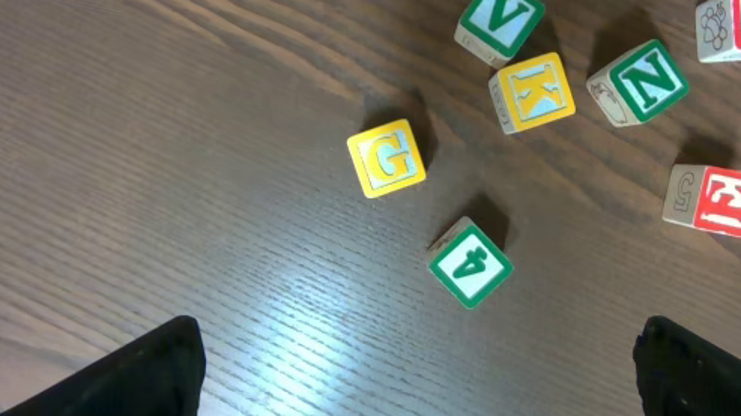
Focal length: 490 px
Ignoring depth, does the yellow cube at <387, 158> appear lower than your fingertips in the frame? No
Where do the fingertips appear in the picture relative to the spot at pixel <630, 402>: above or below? Above
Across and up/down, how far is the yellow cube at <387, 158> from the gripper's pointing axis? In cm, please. Left 1.3 cm, then down 2.1 cm
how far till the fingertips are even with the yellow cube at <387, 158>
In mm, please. 136 mm
